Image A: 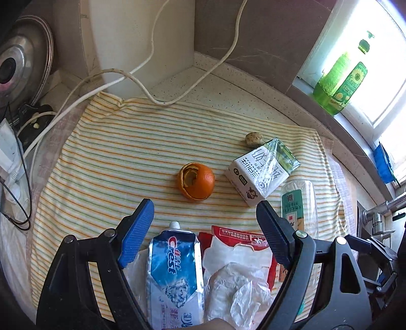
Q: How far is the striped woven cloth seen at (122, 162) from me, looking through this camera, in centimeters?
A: 19.9 cm
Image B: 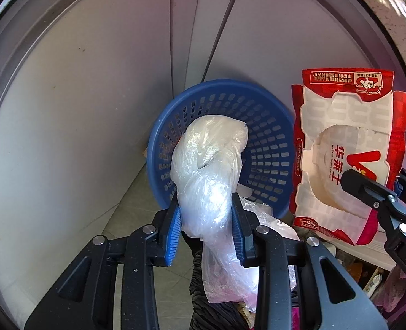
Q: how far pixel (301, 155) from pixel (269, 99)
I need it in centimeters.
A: 14.6 cm
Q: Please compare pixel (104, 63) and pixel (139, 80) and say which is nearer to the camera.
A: pixel (104, 63)
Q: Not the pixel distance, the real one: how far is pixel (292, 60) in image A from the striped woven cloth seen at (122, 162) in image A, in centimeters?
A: 40.1 cm
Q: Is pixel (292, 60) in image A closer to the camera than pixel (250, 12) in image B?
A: nope
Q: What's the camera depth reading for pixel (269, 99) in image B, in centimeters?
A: 23.9 cm
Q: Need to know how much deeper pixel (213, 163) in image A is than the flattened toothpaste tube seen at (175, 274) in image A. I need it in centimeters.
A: 11.1 cm
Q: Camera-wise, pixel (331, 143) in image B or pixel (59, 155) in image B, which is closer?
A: pixel (331, 143) in image B
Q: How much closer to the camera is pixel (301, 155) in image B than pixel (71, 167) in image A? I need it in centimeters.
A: 4.3 cm
